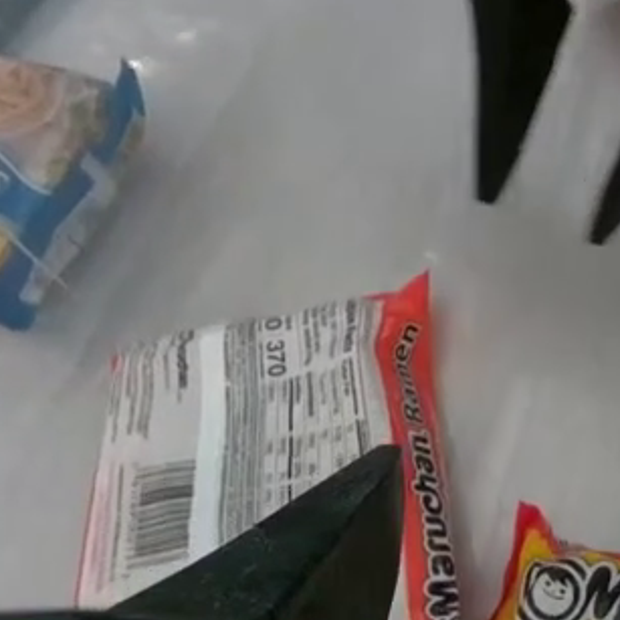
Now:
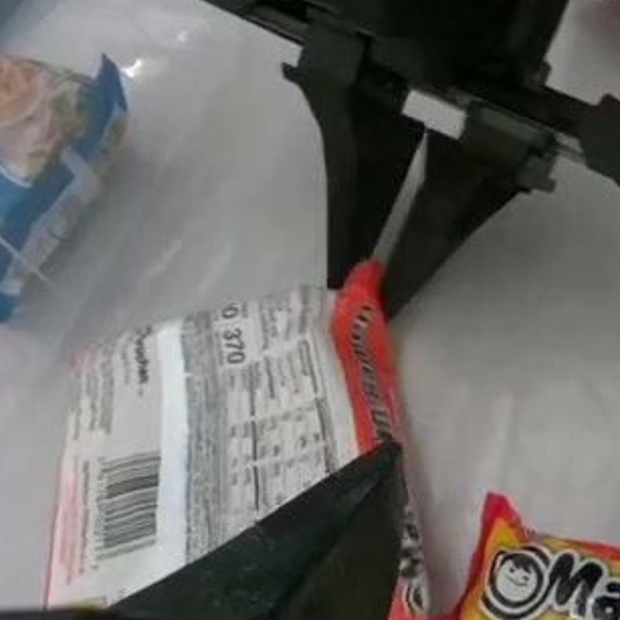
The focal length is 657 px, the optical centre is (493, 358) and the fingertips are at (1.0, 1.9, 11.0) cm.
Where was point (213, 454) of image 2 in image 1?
[248, 468]
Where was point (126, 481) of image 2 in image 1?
[160, 490]
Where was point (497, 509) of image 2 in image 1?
[529, 520]
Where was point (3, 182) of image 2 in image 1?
[22, 190]
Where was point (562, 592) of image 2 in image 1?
[600, 606]
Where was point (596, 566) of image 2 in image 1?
out of view
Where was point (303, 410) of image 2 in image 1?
[343, 431]
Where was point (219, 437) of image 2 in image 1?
[255, 451]
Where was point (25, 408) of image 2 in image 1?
[51, 415]
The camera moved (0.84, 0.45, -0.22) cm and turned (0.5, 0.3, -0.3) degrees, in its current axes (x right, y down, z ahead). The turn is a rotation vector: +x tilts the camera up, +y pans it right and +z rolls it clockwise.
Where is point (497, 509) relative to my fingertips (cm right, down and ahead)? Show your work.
Match in image 1: (529, 520)
Lens distortion: small
With the camera's turn undone = (529, 520) rotated by (-0.5, -0.3, 0.3) degrees = (525, 526)
Parallax in x = 525 - 497 = 28 px
Pixels from centre = 525 - 493 = 32 px
Depth = (focal length * move right - pixels from centre * move ahead) / parallax = (657 * 0.84 - 32 * (-0.22)) / 28 = (551.88 - (-7.04)) / 28 = 558.92 / 28 = 20.0 cm
Right of the camera = (x - centre x) * depth / focal length = (497 - 493) * 20.0 / 657 = 0.1 cm
Down from the camera = (y - centre y) * depth / focal length = (509 - 358) * 20.0 / 657 = 4.6 cm
Offset = (right, down, depth) - fingertips = (0.1, 4.6, 20.0) - (1.0, 1.9, 11.0) = (-0.9, 2.7, 9.0) cm
If I closed now, would that point be between the fingertips? no
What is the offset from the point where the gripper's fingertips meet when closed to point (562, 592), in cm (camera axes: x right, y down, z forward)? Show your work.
Match in image 1: (600, 606)
Lens distortion: small
With the camera's turn undone = (600, 606) rotated by (-0.5, -0.3, 0.3) degrees = (596, 613)
Parallax in x = 596 - 562 = 34 px
Pixels from centre = 596 - 493 = 103 px
Depth = (focal length * move right - pixels from centre * move ahead) / parallax = (657 * 0.84 - 103 * (-0.22)) / 34 = (551.88 - (-22.66)) / 34 = 574.54 / 34 = 16.9 cm
Right of the camera = (x - centre x) * depth / focal length = (562 - 493) * 16.9 / 657 = 1.8 cm
Down from the camera = (y - centre y) * depth / focal length = (592 - 358) * 16.9 / 657 = 6.0 cm
Offset = (right, down, depth) - fingertips = (1.8, 6.0, 16.9) - (1.0, 1.9, 11.0) = (0.8, 4.1, 5.9) cm
If I closed now, would that point be between the fingertips? no
